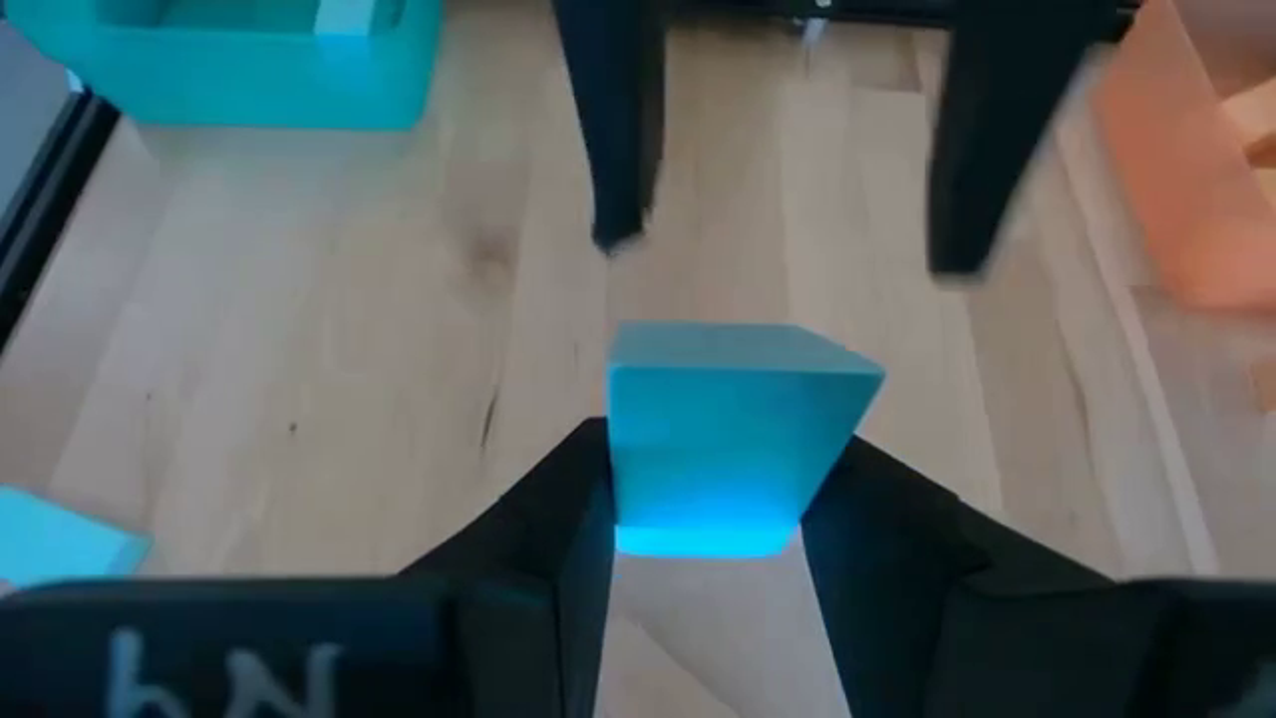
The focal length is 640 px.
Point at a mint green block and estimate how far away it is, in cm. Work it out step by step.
Pixel: (738, 397)
Edge pixels: (609, 440), (850, 440)
Span in the image = 850 - 609 = 241 px
Physical span ≈ 3.1 cm
Depth = focal length * physical span / span in the image = 640 * 3.1 / 241 = 8.2 cm
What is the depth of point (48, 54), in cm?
31.3
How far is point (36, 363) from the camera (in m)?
0.301
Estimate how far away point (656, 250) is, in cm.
34.6
